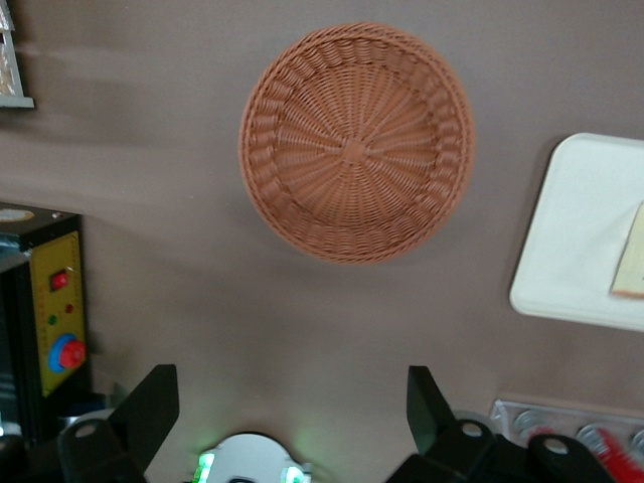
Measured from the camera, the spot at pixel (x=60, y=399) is 24.1 inches away.
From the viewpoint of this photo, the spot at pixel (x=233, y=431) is 27.8 inches away.
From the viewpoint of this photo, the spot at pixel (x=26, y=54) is 20.8 inches away.
